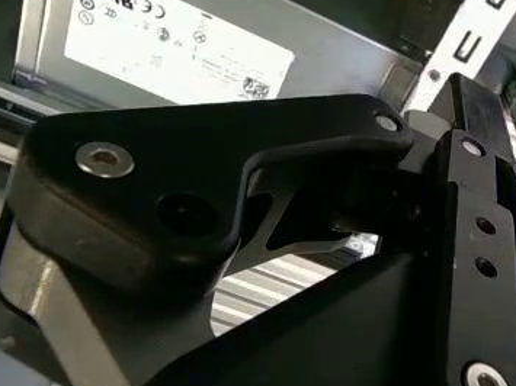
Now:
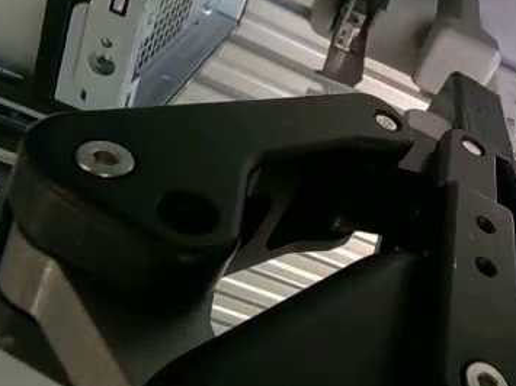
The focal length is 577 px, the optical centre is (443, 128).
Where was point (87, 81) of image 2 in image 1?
hidden
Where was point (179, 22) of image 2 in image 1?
hidden
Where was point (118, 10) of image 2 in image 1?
hidden
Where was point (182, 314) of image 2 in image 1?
on the gripper
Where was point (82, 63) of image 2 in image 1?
hidden
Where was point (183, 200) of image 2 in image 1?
on the gripper
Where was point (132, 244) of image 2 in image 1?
on the gripper
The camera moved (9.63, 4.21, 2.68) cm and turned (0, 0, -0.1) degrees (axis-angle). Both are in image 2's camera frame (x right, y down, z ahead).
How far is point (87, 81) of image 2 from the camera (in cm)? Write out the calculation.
Match in image 1: hidden, so can't triangulate
Depth ≈ 20.3 cm
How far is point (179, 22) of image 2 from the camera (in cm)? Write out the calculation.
Match in image 1: hidden, so can't triangulate
Depth ≈ 28.9 cm
